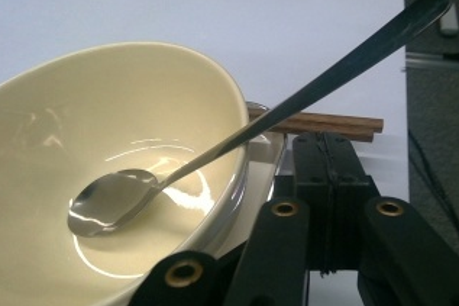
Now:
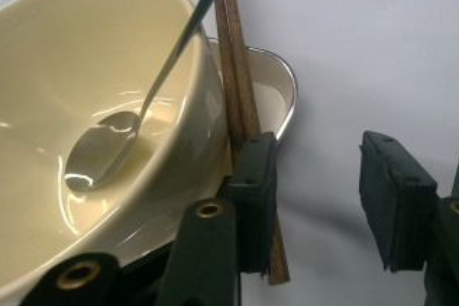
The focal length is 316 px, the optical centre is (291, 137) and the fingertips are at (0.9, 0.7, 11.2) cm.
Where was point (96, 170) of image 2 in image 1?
[109, 213]
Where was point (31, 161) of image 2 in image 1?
[33, 202]
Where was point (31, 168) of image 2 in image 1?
[33, 209]
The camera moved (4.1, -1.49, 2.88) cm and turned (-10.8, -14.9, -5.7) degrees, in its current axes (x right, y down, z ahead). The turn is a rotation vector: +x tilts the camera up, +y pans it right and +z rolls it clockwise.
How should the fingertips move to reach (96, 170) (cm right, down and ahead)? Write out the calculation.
In image 1: (109, 213)
Lens distortion: small
With the camera's turn undone = (109, 213) rotated by (10.8, 14.9, 5.7) degrees = (206, 135)
Disparity in x = 206 − 96 = 110 px
Pixels from centre = 206 − 291 = -85 px
Depth = (focal length × move right − pixels from centre × move ahead) ÷ disparity = (316 × 4.1 − (-85) × 2.88) ÷ 110 = (1295.6 − (-244.8)) ÷ 110 = 1540.4 ÷ 110 = 14.0 cm
Right of the camera ≈ -8.8 cm
Down from the camera ≈ 1.5 cm
From the fingertips = (right, down, depth) − fingertips = (-8.8, 1.5, 14.0) − (0.9, 0.7, 11.2) = (-9.7, 0.8, 2.8) cm
Between the fingers? no
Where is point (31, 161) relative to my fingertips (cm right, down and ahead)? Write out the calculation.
In image 1: (33, 202)
Lens distortion: small
With the camera's turn undone = (33, 202) rotated by (10.8, 14.9, 5.7) degrees = (149, 118)
Disparity in x = 149 − 31 = 118 px
Pixels from centre = 149 − 291 = -142 px
Depth = (focal length × move right − pixels from centre × move ahead) ÷ disparity = (316 × 4.1 − (-142) × 2.88) ÷ 118 = (1295.6 − (-408.96)) ÷ 118 = 1704.56 ÷ 118 = 14.4 cm
Right of the camera ≈ -12.0 cm
Down from the camera ≈ 1.1 cm
From the fingertips = (right, down, depth) − fingertips = (-12.0, 1.1, 14.4) − (0.9, 0.7, 11.2) = (-12.9, 0.4, 3.2) cm
Between the fingers? no
